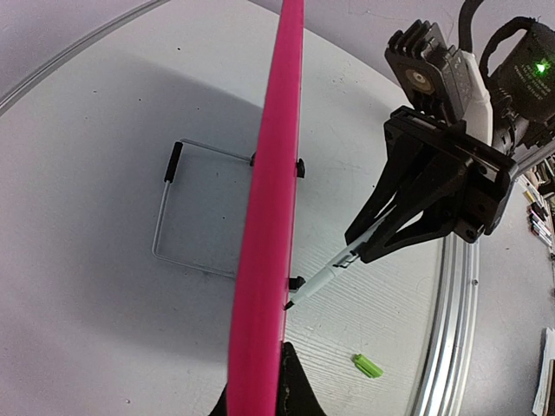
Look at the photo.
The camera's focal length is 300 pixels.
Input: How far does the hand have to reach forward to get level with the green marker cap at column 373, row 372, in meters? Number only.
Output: 0.123
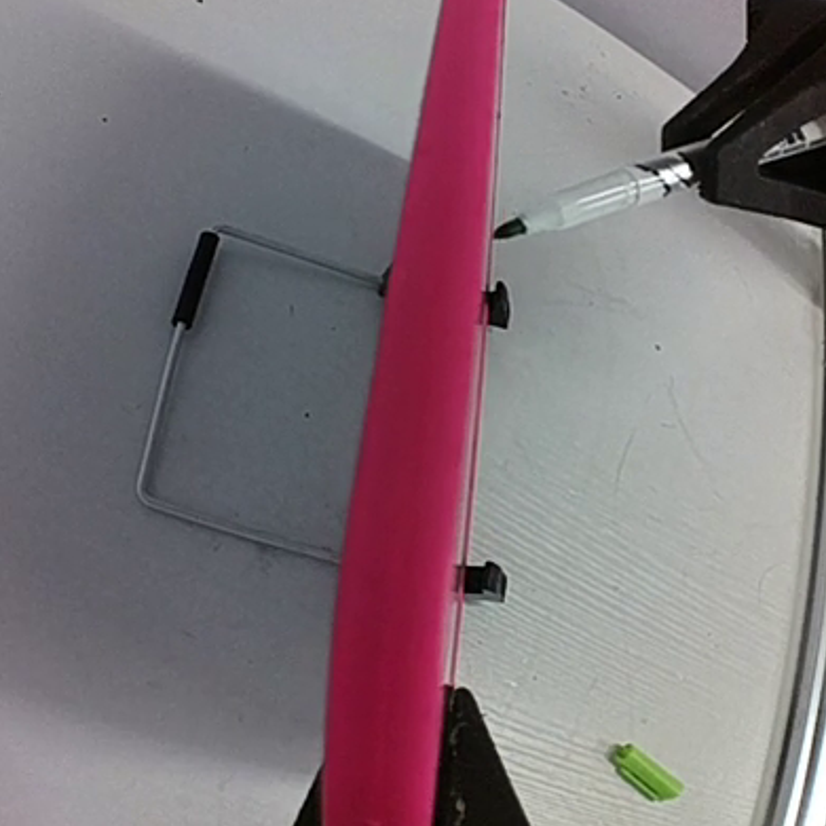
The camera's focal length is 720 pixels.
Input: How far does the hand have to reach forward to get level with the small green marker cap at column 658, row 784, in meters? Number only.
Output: 0.118
